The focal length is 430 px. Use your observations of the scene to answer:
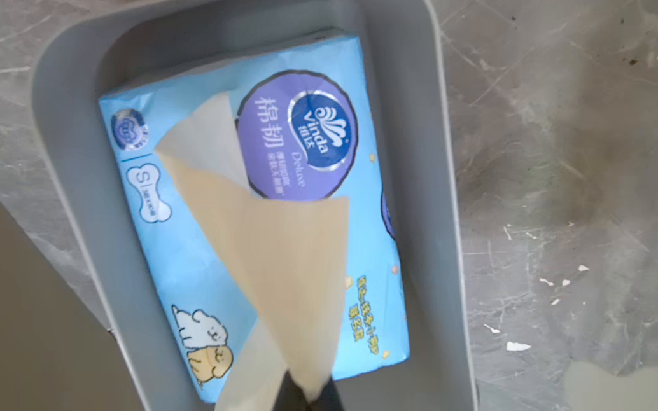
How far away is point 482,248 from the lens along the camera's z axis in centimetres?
25.9

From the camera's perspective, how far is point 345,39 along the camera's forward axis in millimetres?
147

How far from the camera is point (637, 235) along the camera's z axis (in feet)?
0.890

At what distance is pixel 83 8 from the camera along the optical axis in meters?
0.178

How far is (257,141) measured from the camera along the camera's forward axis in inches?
5.84

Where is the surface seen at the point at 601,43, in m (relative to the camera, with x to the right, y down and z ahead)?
(0.140, -0.080, 0.222)

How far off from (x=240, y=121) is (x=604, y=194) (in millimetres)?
220

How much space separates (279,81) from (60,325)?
169 millimetres

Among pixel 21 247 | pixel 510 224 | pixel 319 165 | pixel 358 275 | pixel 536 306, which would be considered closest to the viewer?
pixel 319 165

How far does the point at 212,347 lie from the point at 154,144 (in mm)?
83

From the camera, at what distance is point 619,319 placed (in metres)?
0.295

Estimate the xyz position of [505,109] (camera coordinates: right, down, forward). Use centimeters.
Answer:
(9.2, -4.9, 22.8)

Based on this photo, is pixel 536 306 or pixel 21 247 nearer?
pixel 21 247

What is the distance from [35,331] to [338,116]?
0.172m

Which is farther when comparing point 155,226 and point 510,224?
point 510,224

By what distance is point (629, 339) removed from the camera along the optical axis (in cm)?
30.2

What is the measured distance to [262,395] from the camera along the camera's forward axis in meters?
0.094

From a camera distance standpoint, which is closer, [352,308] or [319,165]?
[319,165]

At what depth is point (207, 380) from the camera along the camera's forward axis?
0.617 feet

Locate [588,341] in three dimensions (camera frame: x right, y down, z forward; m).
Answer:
(0.165, 0.080, 0.298)

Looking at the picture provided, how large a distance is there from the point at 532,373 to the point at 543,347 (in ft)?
0.064

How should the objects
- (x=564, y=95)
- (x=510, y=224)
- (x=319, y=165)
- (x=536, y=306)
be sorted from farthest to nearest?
(x=536, y=306) → (x=510, y=224) → (x=564, y=95) → (x=319, y=165)

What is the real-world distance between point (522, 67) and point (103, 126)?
0.659 feet
